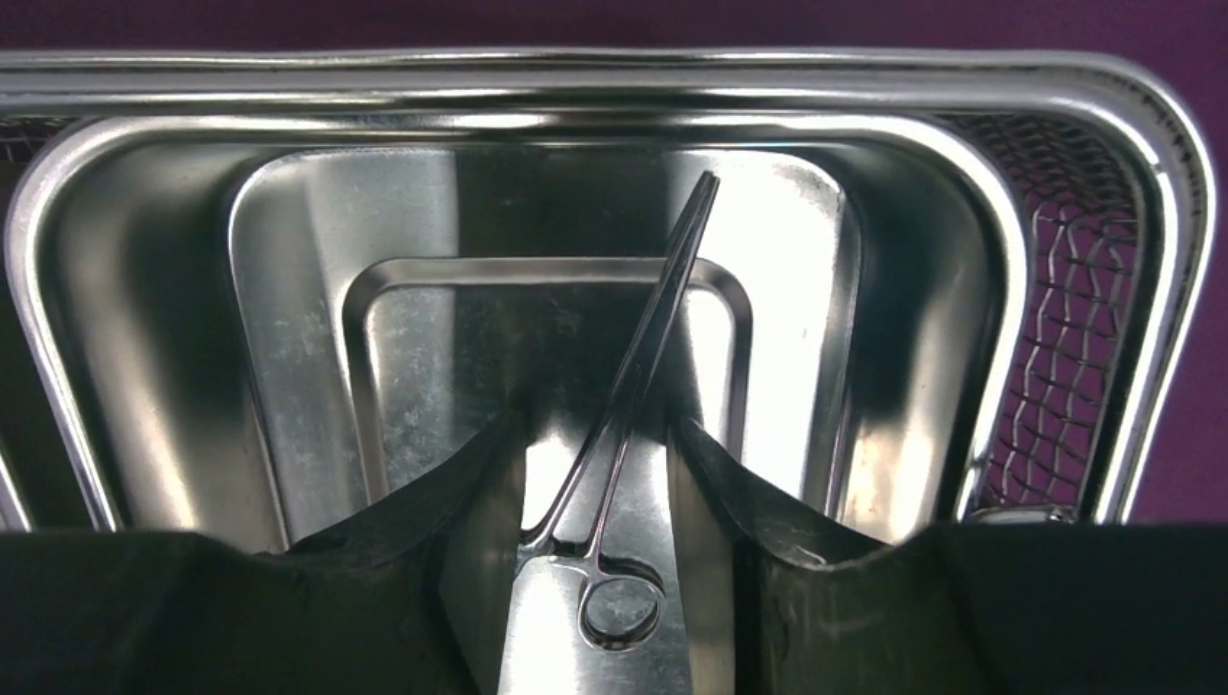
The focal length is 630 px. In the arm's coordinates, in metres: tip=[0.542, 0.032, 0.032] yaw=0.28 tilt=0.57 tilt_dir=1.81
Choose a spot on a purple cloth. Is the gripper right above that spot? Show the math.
Purple cloth: at (1162, 32)
Where the gripper would land: (593, 427)
Error right in the picture ≈ 0.120 m
Error up in the picture ≈ 0.088 m
Picture right, in the arm's axes = (cos(yaw), sin(yaw)) = (cos(0.28), sin(0.28)) = (0.961, 0.276)
Picture up, in the arm's axes = (-sin(yaw), cos(yaw)) = (-0.276, 0.961)
Move = error right · picture right + error up · picture up = 0.120 · (0.961, 0.276) + 0.088 · (-0.276, 0.961) = (0.091, 0.118) m
New position = tip + move = (0.542, 0.032) + (0.091, 0.118) = (0.633, 0.150) m
Distance to move = √(0.091² + 0.118²) = 0.149 m
Lined up (within 0.02 m)? 0.149 ≥ 0.02, so no
